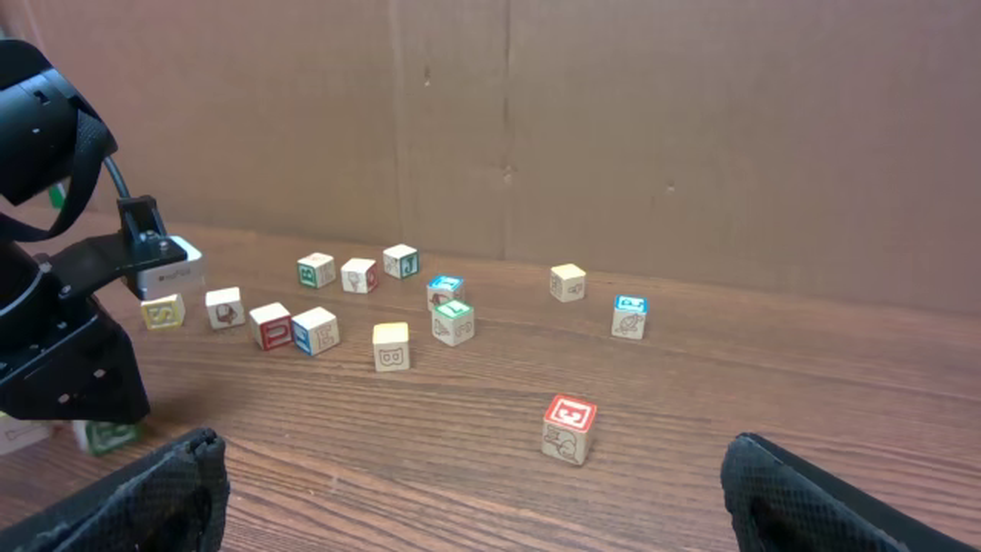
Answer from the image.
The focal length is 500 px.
(1) how much distance between gripper fingers and the pale wooden cube at [570, 414]
Solution: That's about 25.4 centimeters.
